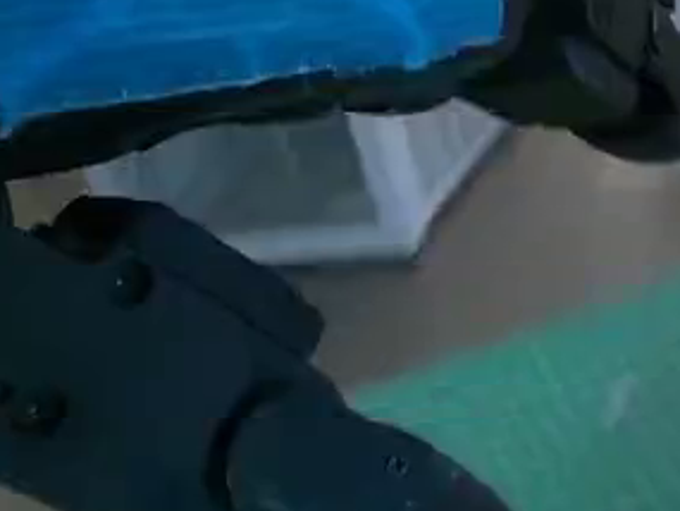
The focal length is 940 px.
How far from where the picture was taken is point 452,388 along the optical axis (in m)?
0.397

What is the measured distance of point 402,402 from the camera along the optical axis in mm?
398

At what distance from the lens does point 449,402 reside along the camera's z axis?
1.275 feet

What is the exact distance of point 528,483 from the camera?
0.338m

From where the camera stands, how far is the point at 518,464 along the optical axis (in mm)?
347

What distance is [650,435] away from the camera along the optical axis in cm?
33.6

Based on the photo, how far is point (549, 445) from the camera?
350mm
